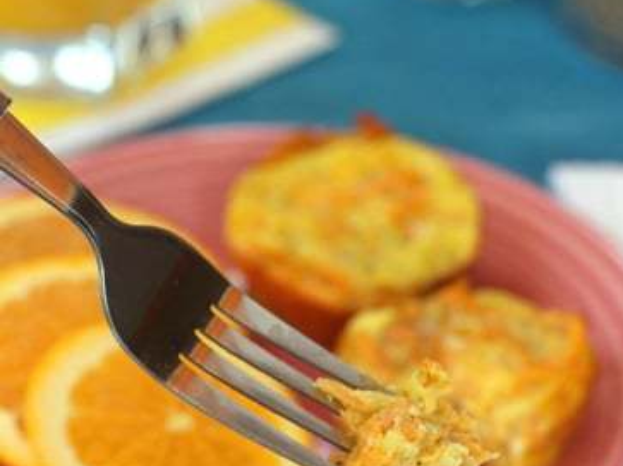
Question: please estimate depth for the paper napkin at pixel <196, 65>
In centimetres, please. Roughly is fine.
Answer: 87

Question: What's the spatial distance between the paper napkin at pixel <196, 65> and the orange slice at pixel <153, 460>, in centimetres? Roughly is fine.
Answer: 25

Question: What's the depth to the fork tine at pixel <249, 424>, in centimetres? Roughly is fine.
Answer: 60

